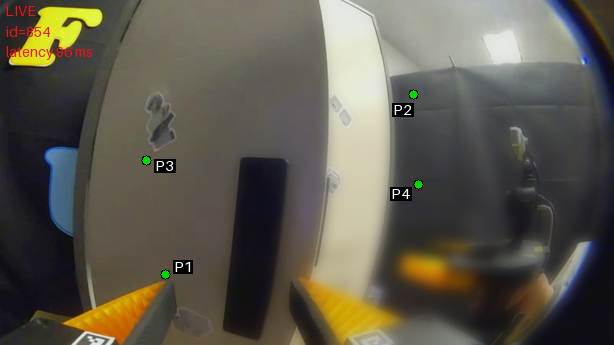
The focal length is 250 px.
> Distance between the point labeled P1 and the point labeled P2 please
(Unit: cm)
149.0
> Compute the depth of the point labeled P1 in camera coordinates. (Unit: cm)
17.9
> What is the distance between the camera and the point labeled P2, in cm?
130.5
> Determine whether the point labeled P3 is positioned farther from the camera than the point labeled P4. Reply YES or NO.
NO
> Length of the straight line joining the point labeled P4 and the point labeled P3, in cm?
126.4
